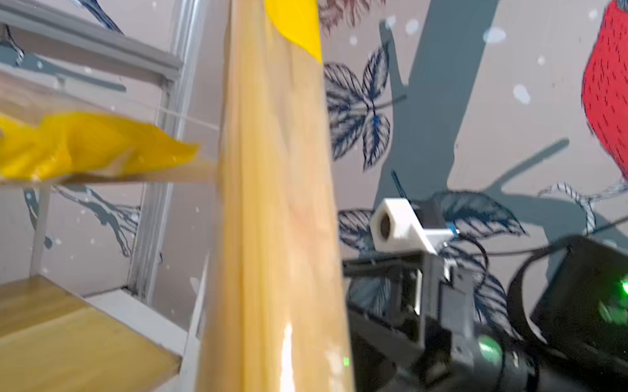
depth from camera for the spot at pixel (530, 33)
approx. 575 mm
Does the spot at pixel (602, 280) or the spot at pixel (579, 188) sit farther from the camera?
the spot at pixel (579, 188)
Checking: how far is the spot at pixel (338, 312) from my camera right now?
approx. 69 mm
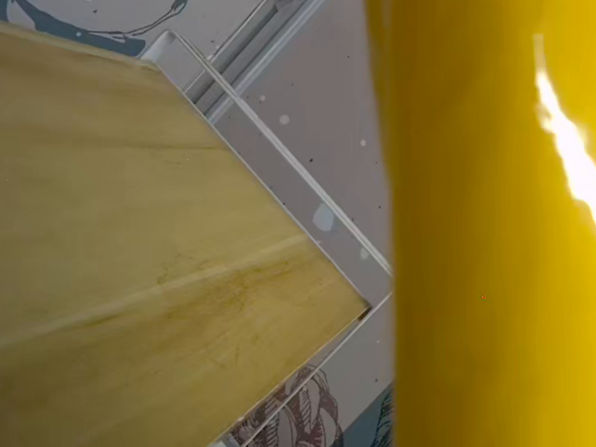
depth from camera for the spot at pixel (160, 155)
approx. 307 mm
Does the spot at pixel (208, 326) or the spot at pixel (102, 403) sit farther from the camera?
the spot at pixel (208, 326)
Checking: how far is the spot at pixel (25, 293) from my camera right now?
approx. 194 mm
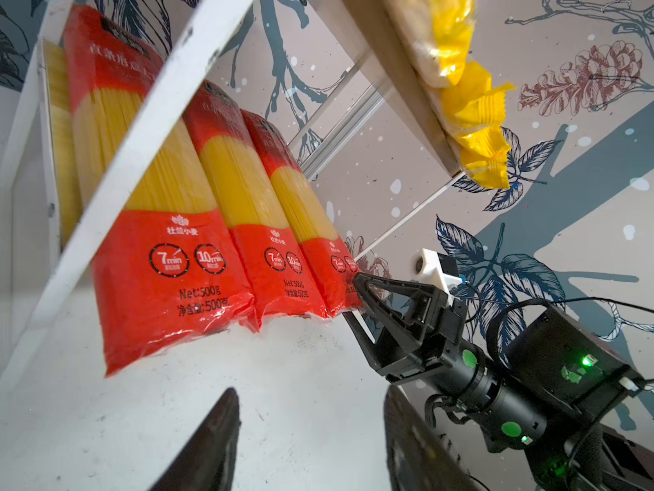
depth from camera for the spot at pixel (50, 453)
approx. 196 mm
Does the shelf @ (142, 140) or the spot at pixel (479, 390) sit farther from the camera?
the spot at pixel (479, 390)
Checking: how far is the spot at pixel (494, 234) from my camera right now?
approx. 604 mm
